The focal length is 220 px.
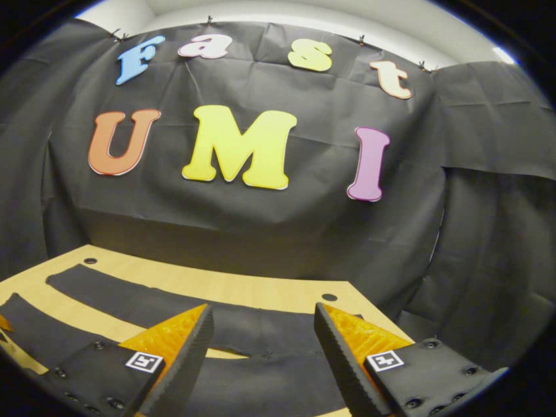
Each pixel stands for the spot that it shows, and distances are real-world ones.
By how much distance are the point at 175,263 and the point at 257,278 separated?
0.317 meters

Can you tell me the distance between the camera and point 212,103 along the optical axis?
69.1 cm

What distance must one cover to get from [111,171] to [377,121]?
1.099m

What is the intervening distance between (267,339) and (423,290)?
922 millimetres

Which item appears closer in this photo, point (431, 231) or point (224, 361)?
point (224, 361)

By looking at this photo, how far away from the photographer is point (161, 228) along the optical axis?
2.230 feet

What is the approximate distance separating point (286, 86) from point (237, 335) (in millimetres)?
937

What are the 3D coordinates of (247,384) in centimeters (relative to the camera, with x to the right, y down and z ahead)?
(-4.4, 32.7, 23.7)

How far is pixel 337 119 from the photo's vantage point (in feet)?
2.495

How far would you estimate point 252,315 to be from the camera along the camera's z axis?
0.461m

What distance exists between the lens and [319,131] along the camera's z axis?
751 millimetres

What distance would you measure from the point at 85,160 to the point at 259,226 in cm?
78.9

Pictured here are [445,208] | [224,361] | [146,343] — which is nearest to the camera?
[146,343]

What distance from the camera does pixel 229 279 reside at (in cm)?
69.1

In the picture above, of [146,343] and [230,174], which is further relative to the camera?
[230,174]

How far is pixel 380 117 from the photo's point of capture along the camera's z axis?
782 millimetres

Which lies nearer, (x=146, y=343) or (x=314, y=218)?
(x=146, y=343)

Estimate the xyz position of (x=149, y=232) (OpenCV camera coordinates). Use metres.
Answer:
(-0.465, 0.093, 0.676)

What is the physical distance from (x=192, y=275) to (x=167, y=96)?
0.792 meters

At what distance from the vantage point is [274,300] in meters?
0.603

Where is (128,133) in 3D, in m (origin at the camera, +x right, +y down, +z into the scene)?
(-0.572, -0.351, 0.642)

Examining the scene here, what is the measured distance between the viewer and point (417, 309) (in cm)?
82.0

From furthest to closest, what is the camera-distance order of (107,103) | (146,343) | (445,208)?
(445,208), (107,103), (146,343)
